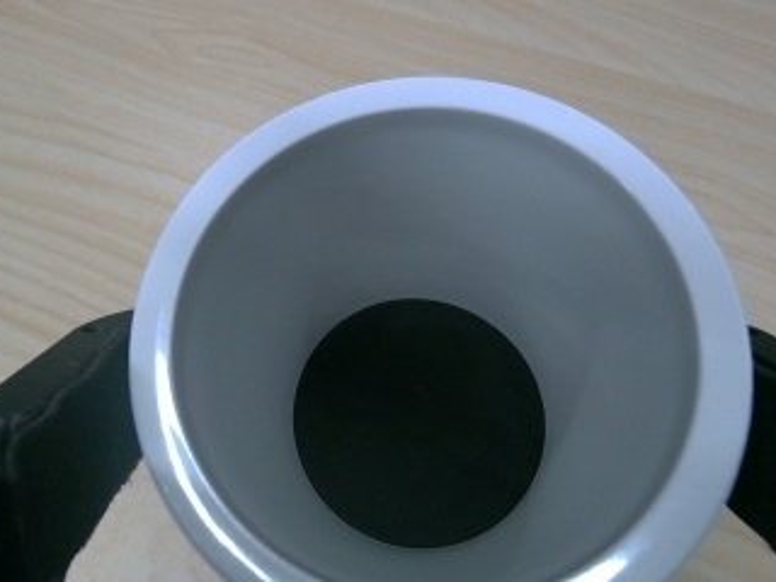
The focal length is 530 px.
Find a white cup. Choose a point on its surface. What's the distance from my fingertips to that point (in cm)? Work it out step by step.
Where the fingertips would meet: pixel (402, 321), depth ≈ 11.2 cm
White cup: pixel (444, 190), depth ≈ 9.3 cm
Ahead = object depth - fingertip depth = 9.3 - 11.2 = -1.9 cm
Right of the fingertips ≈ 0.6 cm
Down from the fingertips ≈ -2.4 cm
Distance = √(ahead² + right² + down²) = √((-1.9)² + 0.6² + (-2.4)²) = 3.1 cm
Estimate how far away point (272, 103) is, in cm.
21.8
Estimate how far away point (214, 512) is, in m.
0.06
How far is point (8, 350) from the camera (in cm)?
18.5
